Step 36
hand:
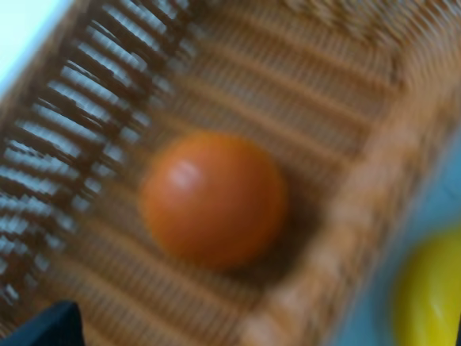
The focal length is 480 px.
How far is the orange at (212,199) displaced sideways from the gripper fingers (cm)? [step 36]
1.9 cm to the left.
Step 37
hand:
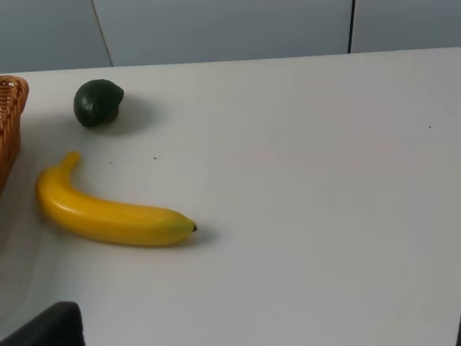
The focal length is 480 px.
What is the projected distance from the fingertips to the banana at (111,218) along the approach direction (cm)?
29.4 cm.
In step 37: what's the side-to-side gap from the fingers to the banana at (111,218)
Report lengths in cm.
12.2 cm to the left.
